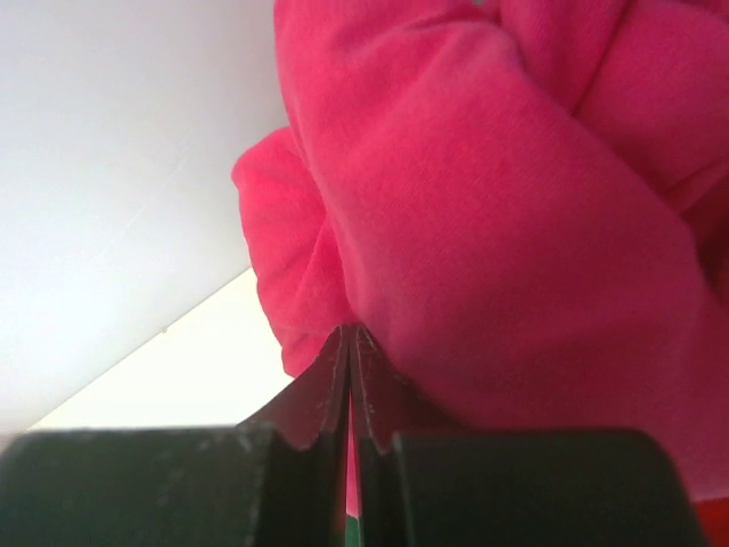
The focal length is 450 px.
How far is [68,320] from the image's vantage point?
1.199ft

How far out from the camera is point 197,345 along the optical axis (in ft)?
1.542

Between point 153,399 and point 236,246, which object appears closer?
point 236,246

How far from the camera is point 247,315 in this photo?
42.2cm

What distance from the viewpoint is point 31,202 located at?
23.4 cm

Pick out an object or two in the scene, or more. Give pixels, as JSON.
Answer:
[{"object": "pink t-shirt", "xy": [513, 228]}]

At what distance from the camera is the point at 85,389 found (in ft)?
1.844

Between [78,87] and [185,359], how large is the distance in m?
0.350

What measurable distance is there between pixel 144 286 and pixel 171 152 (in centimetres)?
15.6

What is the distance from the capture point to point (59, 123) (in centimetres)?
19.5

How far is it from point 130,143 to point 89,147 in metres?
0.019

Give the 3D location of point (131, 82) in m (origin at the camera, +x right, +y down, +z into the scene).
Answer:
(-0.104, -0.090, 0.185)

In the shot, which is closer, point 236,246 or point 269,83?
point 269,83

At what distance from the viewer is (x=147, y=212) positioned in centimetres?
26.5

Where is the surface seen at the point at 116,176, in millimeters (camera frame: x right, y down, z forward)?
(-137, -62, 232)

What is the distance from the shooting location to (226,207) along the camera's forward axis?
0.281 meters

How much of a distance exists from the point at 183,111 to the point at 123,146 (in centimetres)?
3.8

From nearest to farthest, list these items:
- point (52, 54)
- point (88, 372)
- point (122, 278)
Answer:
point (52, 54) → point (122, 278) → point (88, 372)
